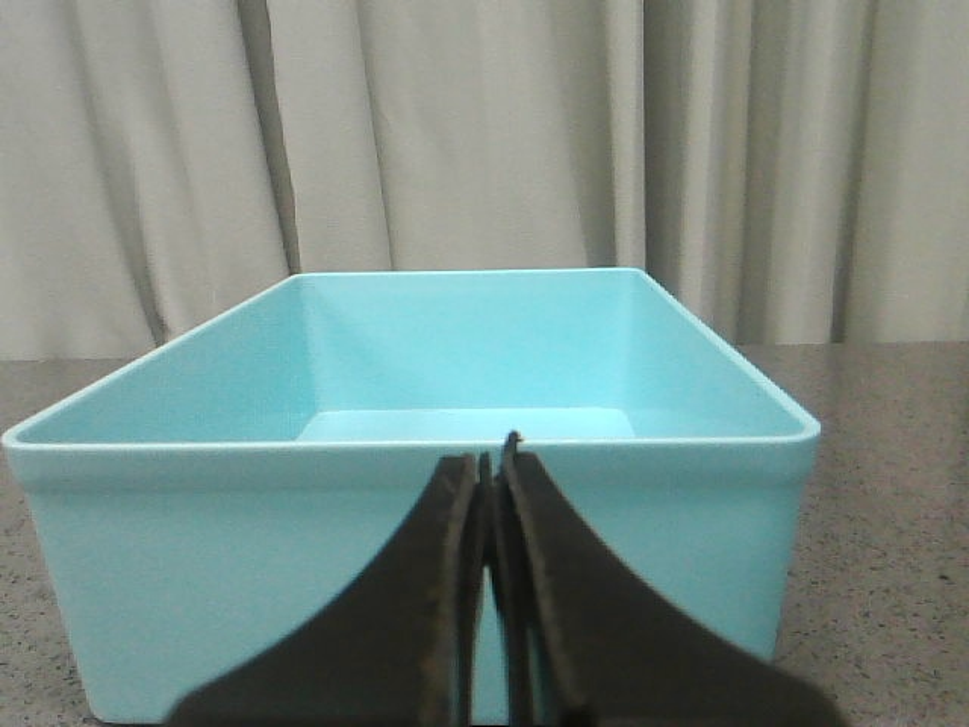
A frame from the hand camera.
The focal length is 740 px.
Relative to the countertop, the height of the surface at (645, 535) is 7.3 centimeters.
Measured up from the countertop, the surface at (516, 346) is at 5.0 centimeters.
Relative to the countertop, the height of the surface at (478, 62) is 25.5 centimeters.
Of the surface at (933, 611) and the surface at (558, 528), the surface at (558, 528) is higher.
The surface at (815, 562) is 0.0 centimeters above the countertop.
